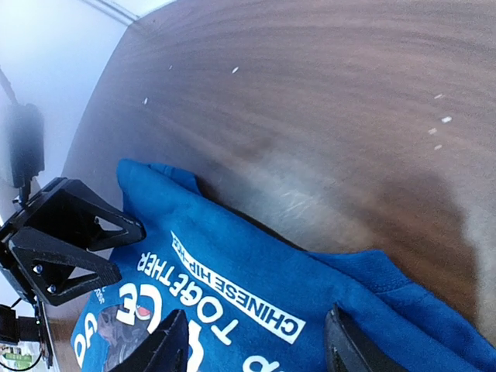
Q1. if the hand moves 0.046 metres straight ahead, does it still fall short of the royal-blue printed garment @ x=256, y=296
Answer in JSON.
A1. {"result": false}

